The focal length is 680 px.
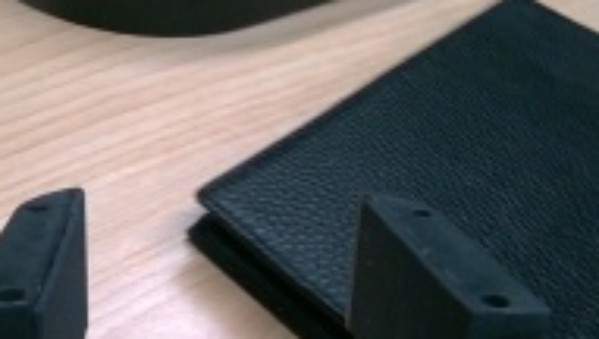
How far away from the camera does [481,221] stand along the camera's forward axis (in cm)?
19.4

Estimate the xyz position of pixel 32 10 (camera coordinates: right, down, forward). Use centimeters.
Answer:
(-9.6, -5.8, 23.5)

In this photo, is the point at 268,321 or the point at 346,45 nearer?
the point at 268,321

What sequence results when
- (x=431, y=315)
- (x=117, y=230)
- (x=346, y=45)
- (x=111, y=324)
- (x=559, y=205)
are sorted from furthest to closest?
1. (x=346, y=45)
2. (x=559, y=205)
3. (x=117, y=230)
4. (x=111, y=324)
5. (x=431, y=315)

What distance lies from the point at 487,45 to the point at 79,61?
0.470 ft

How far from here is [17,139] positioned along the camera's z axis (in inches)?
7.43

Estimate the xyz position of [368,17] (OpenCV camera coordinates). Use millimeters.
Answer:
(26, -61, 289)

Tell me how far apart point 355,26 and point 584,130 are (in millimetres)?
92

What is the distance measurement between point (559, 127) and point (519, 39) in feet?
0.157

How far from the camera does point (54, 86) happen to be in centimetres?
20.9

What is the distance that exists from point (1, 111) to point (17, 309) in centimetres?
14.6

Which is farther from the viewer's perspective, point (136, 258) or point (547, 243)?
point (547, 243)

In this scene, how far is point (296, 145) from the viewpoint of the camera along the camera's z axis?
195 millimetres

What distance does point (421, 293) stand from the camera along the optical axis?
0.086 metres

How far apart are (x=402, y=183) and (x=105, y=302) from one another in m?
0.088

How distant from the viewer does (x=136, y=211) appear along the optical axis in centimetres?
18.2

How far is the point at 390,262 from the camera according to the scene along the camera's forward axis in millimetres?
94

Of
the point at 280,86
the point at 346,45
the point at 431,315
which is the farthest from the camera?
the point at 346,45

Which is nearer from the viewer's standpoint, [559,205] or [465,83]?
[559,205]

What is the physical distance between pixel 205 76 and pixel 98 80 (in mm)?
37

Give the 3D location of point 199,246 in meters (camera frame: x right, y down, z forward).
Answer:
(-0.027, 0.020, 0.178)

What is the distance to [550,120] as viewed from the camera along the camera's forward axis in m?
0.236

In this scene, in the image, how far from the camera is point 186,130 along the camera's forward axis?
8.32 inches
